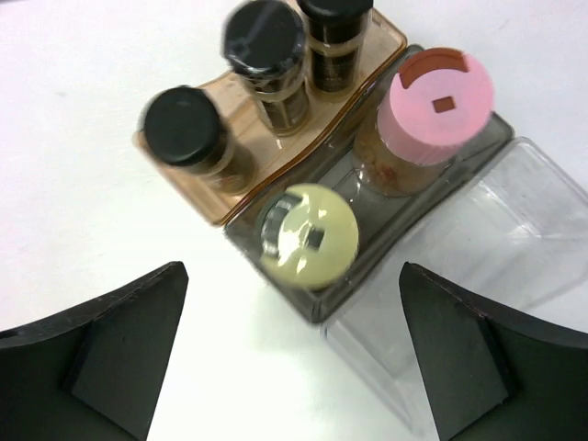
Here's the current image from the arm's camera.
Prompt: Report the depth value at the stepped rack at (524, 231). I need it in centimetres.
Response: Approximately 25.7 centimetres.

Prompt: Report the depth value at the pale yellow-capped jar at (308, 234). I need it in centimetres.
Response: Its depth is about 16.1 centimetres.

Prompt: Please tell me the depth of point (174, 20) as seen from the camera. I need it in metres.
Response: Looks like 0.292 metres.

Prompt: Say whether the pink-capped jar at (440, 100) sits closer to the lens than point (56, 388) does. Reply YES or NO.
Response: NO.

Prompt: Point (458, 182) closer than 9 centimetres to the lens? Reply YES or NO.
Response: NO.

